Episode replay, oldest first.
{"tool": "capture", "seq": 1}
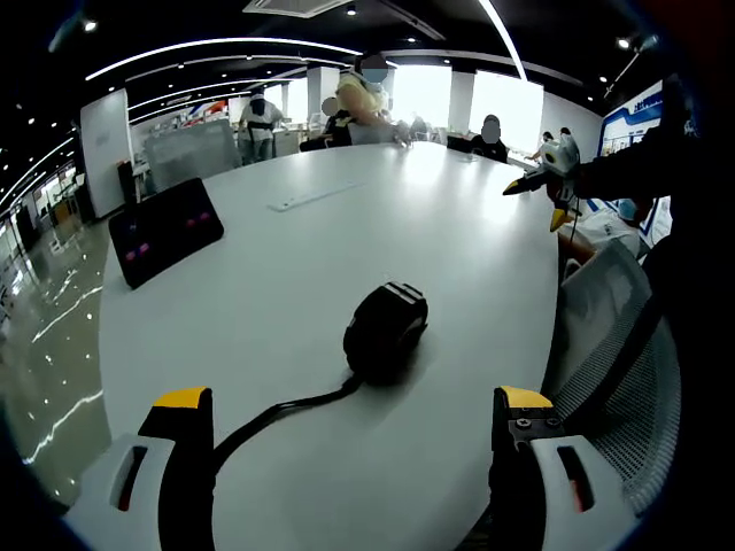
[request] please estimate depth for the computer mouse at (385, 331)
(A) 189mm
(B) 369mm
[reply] A
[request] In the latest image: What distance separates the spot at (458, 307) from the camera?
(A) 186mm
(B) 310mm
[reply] B
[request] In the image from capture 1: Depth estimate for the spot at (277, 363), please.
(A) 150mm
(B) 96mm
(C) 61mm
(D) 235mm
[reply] D
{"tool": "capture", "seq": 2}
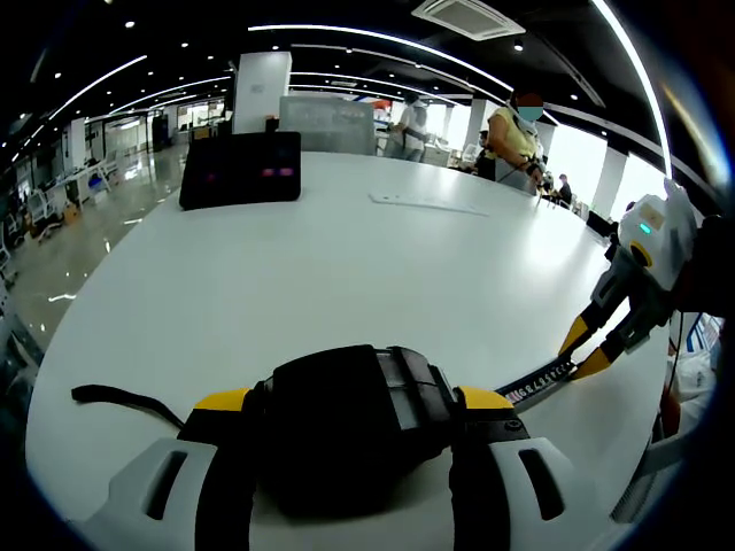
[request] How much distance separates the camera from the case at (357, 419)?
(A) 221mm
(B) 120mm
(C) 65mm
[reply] C
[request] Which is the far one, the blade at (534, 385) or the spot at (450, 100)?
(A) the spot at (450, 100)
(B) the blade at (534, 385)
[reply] A
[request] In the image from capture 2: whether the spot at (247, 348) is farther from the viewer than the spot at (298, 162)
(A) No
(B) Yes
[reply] A
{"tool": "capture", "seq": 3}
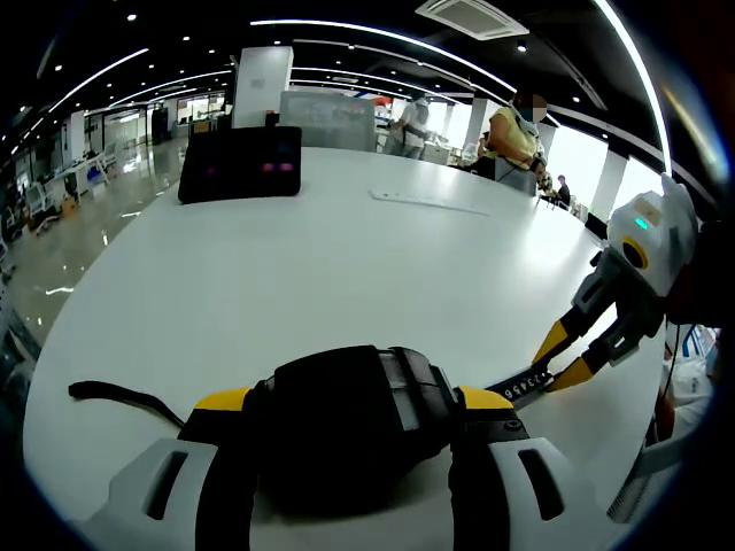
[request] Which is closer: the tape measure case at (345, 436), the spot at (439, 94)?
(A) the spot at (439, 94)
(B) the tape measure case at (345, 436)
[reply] B
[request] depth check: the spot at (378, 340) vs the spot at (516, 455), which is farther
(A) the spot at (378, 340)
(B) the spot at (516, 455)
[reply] A
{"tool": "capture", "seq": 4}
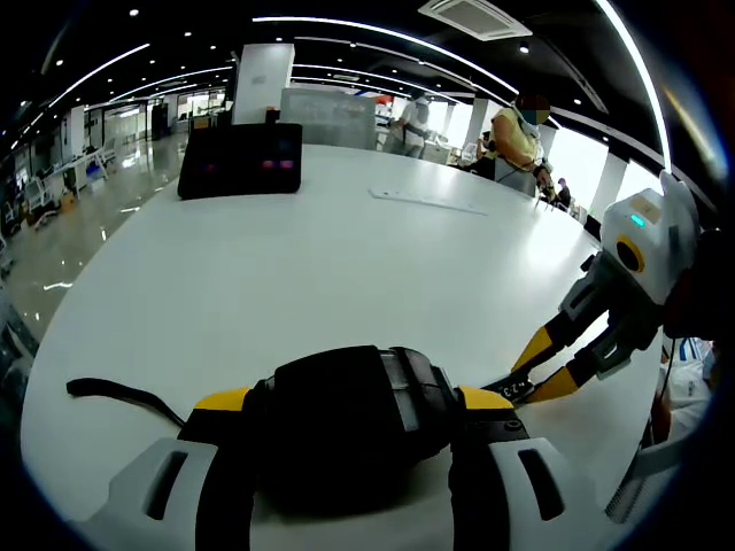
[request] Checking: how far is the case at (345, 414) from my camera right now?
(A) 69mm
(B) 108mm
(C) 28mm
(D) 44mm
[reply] A
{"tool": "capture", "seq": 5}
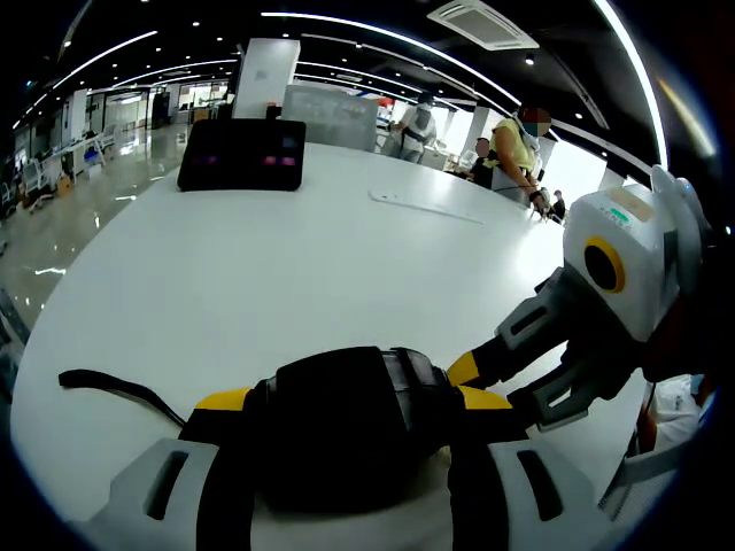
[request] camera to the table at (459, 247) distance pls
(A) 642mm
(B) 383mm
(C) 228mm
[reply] B
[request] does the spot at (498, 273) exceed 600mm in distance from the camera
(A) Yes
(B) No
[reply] B
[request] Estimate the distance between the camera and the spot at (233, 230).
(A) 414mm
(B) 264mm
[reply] B
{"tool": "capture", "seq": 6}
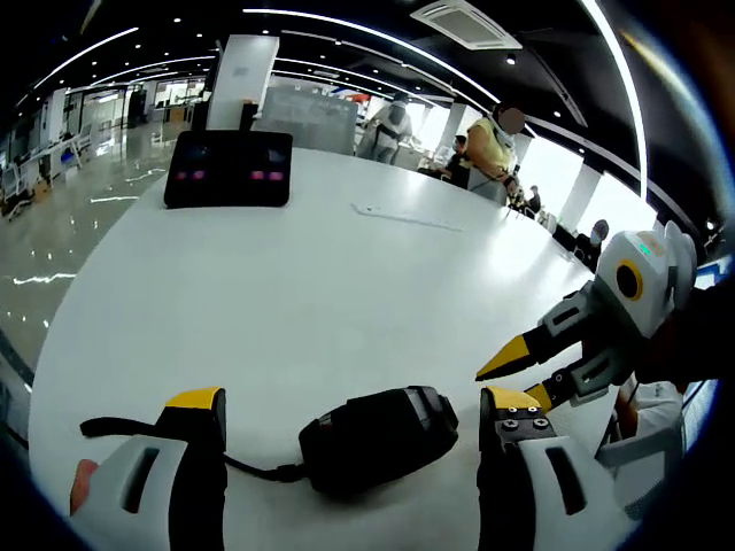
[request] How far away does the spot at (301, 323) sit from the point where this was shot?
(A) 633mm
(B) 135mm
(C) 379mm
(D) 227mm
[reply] D
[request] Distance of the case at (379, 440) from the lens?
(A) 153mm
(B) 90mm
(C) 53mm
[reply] B
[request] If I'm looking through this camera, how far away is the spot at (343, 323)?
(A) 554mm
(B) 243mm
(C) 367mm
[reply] B
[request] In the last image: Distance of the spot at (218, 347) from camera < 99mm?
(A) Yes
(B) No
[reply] B
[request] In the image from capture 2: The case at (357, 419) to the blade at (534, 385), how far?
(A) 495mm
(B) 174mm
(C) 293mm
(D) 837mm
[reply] B
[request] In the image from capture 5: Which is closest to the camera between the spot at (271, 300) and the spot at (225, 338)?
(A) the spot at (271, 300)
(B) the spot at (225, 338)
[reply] B
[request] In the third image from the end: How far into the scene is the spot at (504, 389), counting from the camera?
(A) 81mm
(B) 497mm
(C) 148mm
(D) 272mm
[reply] C
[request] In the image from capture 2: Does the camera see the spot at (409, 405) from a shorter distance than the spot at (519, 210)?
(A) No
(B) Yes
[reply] B
